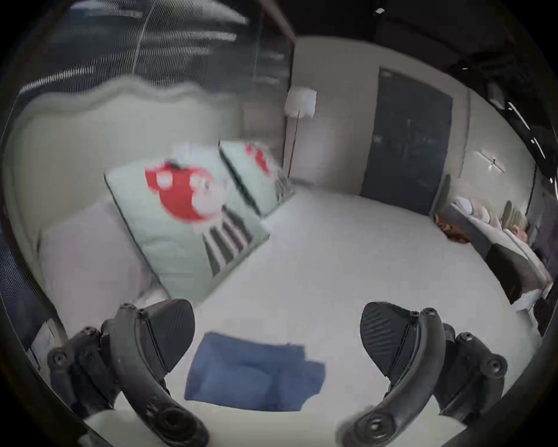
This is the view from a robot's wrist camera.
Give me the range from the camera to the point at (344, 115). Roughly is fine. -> Approximately 2.13 m
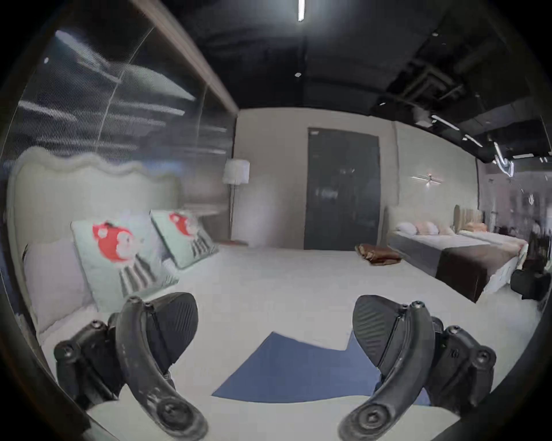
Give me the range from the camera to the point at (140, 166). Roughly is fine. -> Approximately 0.92 m
